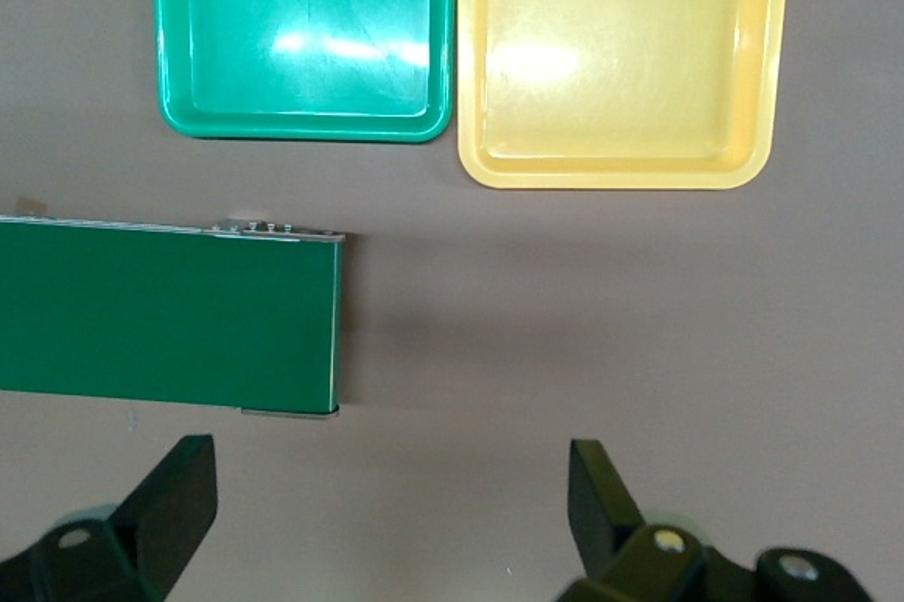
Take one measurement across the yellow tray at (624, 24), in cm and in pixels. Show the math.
True size: about 26.4 cm
Opposite edges: (459, 24), (781, 24)
Size in the image = 781 - 459 = 322 px
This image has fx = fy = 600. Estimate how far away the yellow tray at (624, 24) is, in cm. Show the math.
Distance from the camera = focal length * true size / size in the image = 600 * 26.4 / 322 = 49.2 cm
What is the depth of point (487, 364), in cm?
57.2
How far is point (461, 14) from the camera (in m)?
0.502
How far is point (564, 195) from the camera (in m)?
0.542
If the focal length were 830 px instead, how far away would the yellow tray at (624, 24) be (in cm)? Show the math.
Distance from the camera = focal length * true size / size in the image = 830 * 26.4 / 322 = 68.0 cm
